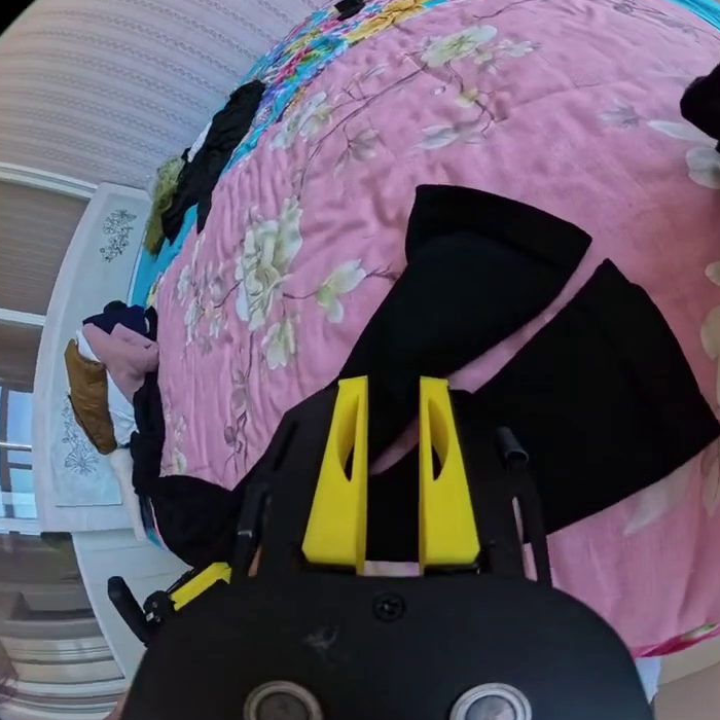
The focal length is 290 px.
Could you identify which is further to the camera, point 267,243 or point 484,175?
point 267,243

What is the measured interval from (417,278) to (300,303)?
123 mm

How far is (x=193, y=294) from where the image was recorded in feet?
1.600

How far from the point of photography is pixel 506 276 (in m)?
0.130

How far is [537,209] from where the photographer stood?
12.5cm

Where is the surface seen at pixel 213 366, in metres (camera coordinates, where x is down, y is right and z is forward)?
(0.007, -0.208, 0.387)

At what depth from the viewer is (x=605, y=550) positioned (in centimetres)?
8.3

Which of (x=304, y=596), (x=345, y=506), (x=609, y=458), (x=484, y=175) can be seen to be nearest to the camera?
(x=304, y=596)

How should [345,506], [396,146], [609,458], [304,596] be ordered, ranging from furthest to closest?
[396,146] → [609,458] → [345,506] → [304,596]

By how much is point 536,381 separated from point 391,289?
9.5cm

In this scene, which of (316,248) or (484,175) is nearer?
(484,175)

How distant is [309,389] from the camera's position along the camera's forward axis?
0.740 ft

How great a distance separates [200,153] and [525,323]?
95.7cm

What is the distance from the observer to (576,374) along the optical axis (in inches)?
4.25

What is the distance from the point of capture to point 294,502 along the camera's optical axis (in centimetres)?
6.9

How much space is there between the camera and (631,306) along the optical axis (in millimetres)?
94

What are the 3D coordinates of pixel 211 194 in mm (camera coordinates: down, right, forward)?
(-356, -325, 534)

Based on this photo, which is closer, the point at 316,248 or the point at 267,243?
the point at 316,248

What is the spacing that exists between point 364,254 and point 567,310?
143 millimetres

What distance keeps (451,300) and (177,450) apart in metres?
0.516

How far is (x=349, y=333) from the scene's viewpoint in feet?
0.663

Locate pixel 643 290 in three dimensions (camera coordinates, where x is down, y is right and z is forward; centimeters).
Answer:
(-3.6, 12.9, 9.1)

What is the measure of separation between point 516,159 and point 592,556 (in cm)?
22.5
